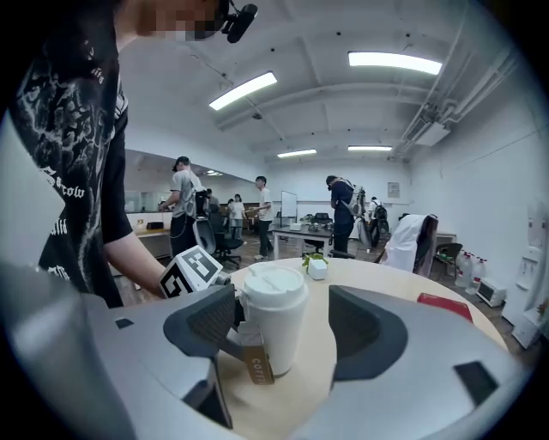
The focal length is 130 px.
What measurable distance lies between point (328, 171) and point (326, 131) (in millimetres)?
1552

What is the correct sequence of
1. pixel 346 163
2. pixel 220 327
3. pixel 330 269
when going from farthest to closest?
pixel 346 163, pixel 330 269, pixel 220 327

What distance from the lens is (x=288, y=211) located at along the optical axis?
15.880 ft

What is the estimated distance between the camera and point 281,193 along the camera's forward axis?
4.443 meters

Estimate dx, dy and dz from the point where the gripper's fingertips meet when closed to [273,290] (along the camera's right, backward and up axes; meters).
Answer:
(0.003, -0.020, -0.019)

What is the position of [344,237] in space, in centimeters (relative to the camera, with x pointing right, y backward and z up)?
(89.1, -160.5, -20.7)

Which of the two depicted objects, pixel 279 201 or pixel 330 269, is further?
pixel 279 201

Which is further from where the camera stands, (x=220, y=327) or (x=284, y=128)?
(x=284, y=128)

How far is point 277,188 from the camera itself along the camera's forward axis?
5608 mm

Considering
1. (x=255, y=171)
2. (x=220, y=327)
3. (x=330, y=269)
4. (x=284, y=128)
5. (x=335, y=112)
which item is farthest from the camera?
(x=255, y=171)

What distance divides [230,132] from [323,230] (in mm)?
4185

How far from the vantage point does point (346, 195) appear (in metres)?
1.529

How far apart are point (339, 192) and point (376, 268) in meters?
1.187

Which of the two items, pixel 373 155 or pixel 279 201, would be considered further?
pixel 279 201

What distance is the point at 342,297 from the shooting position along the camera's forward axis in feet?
0.226

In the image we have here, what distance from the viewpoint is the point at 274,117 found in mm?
2944

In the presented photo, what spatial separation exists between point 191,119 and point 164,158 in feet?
4.073

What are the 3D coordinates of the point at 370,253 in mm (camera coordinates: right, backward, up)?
(2476, -2979, -850)

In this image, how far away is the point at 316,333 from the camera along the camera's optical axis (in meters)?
0.248

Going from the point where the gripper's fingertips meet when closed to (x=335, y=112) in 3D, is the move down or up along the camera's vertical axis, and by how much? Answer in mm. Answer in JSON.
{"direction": "up", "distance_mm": 2781}

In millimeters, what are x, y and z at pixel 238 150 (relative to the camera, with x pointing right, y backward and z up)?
(-1357, -4139, 2514)

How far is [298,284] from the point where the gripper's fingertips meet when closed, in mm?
51

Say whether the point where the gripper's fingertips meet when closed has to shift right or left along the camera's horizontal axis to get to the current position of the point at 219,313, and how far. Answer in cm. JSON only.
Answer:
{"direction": "left", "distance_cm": 2.9}

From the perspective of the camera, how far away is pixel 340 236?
1616 millimetres

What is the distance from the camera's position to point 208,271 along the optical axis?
18.9 cm

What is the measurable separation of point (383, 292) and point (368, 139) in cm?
475.2

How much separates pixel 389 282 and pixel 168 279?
738 mm
